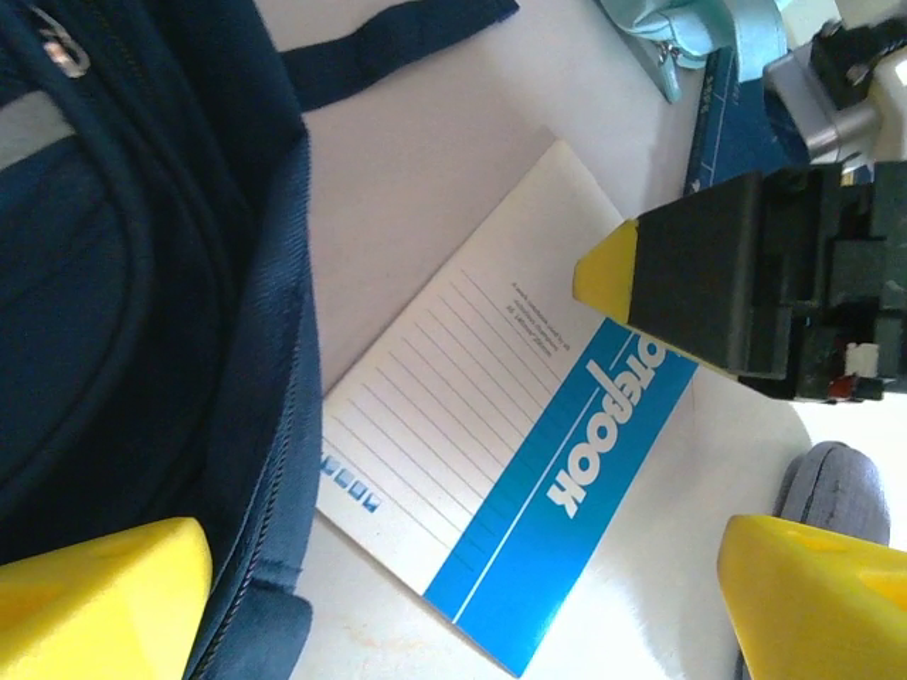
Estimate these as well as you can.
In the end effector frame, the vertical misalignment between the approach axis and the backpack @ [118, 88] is 6.7 centimeters up.
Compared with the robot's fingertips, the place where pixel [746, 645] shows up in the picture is lower.
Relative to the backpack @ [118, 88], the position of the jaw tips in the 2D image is lower.
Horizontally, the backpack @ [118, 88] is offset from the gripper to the left.
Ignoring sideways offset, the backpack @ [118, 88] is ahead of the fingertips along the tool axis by 6.4 centimeters.
